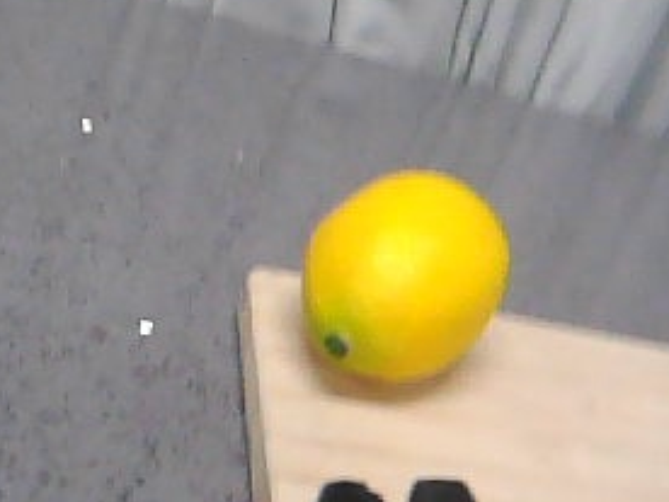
### From this photo, how wide is the lemon?
Best guess: 7.0 centimetres.

